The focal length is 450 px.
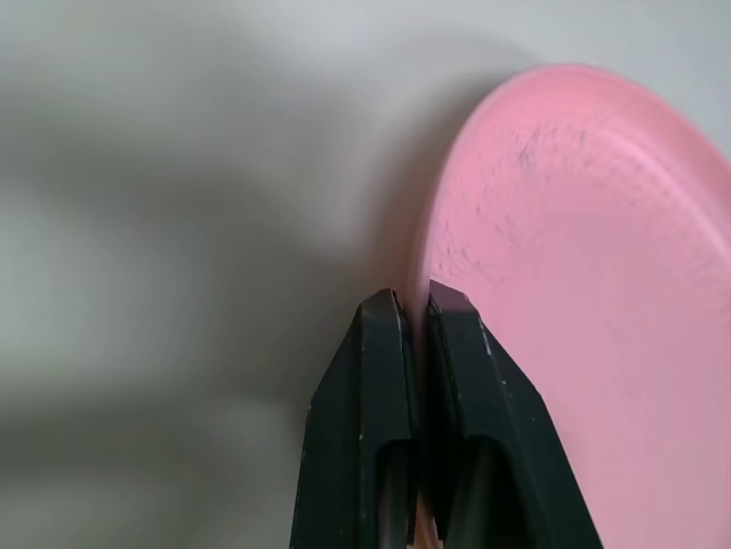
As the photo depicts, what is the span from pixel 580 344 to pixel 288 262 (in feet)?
0.307

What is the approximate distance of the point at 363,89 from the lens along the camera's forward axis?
0.124 m

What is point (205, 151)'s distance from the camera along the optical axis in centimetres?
9.8

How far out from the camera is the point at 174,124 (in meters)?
0.096

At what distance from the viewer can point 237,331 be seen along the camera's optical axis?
0.092 meters

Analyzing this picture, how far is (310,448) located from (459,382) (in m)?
0.023

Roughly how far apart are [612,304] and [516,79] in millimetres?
80

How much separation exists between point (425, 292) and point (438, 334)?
0.014 m

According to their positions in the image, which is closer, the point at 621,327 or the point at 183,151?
the point at 183,151

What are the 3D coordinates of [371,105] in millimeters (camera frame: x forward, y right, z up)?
(124, 2, 47)

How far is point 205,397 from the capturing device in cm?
8.6

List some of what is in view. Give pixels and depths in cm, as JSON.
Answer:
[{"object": "pink plate", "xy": [570, 286], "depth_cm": 14.1}]

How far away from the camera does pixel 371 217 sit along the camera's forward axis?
0.116m

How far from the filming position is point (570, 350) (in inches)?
5.28

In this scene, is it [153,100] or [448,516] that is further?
[153,100]

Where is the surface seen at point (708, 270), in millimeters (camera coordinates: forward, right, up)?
(187, 144, 2)

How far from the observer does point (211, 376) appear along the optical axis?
87mm
